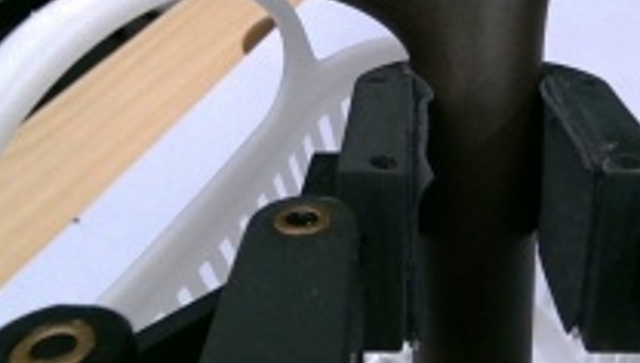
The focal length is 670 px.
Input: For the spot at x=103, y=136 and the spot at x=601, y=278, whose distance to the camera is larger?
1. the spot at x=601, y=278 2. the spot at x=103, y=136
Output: 2.
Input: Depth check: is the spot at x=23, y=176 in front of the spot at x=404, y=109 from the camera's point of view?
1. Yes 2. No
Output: 2.
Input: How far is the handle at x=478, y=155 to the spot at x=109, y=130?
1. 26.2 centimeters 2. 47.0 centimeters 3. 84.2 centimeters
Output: 1.
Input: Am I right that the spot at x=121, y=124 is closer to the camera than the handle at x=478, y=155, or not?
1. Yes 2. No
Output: 2.
